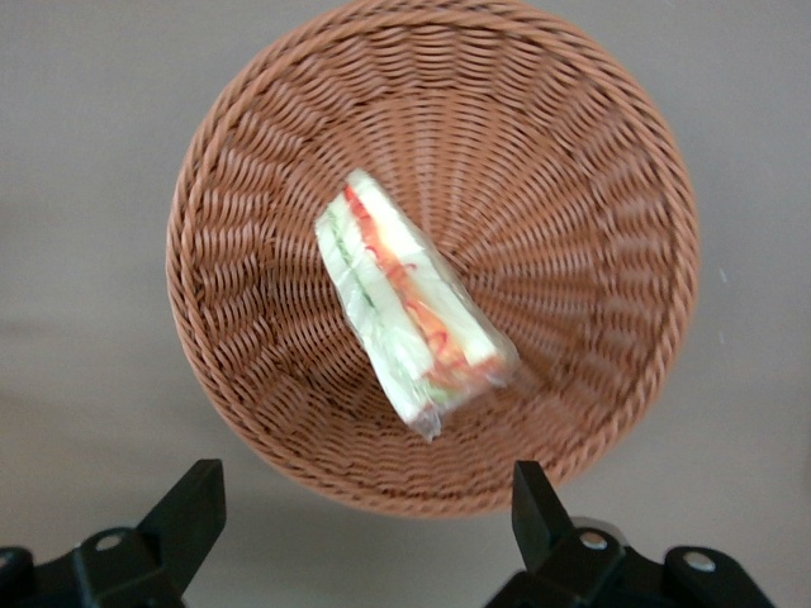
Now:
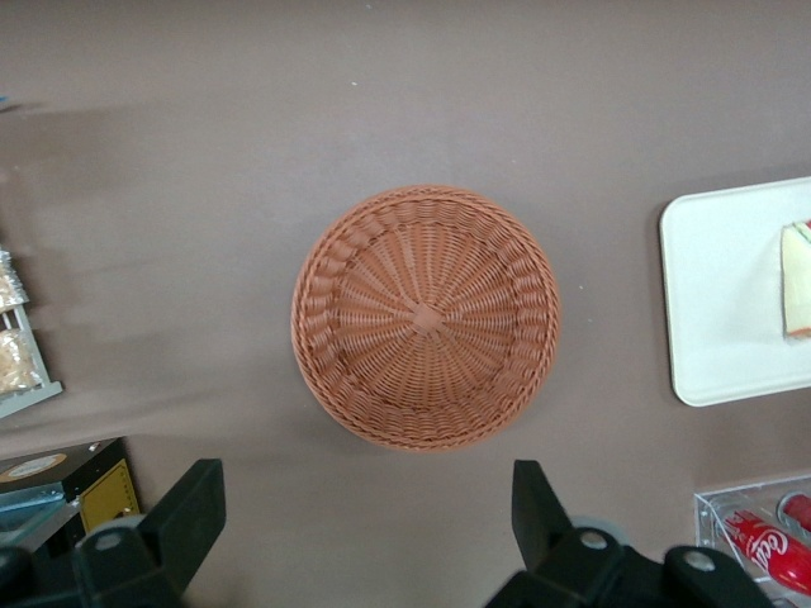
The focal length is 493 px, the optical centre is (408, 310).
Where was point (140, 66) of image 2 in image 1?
out of view
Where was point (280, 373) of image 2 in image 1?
[163, 316]
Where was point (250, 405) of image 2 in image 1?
[106, 360]
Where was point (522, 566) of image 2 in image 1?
on the gripper
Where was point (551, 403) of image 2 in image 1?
[614, 459]
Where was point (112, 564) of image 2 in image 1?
on the gripper
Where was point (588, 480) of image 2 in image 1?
hidden
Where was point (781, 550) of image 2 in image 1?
out of view
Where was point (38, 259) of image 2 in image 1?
out of view
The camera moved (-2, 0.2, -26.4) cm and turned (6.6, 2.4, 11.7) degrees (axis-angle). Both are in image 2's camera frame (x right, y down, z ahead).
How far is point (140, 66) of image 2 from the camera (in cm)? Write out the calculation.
Same point in image 1: out of view, so can't triangulate
Estimated depth ~ 53.5 cm
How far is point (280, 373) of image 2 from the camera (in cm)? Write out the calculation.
Same point in image 1: (163, 316)
Lens distortion: small
Corrected for the turn = (163, 316) rotated by (-6.6, -2.4, -11.7) degrees = (146, 427)
Parallax in x = 146 - 280 = -134 px
Pixels from centre = 146 - 408 = -262 px
Depth = (focal length * move right - pixels from centre * move ahead) / parallax = (493 * (-2) - (-262) * (-26.4)) / (-134) = (-986 - 6916.8) / (-134) = -7902.8 / (-134) = 59.0 cm
